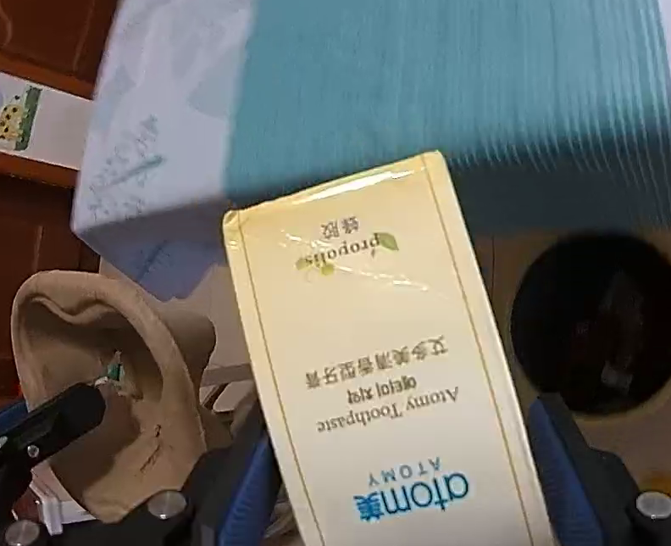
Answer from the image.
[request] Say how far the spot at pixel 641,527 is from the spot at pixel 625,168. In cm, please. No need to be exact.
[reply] ~16 cm
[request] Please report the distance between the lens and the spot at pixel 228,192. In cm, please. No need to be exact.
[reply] ~30 cm
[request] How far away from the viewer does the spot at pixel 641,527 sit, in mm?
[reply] ~62 mm
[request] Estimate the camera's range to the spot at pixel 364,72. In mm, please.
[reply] ~234 mm
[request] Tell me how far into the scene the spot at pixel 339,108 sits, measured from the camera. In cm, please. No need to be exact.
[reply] ~24 cm
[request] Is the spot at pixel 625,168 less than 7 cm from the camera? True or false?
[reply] false
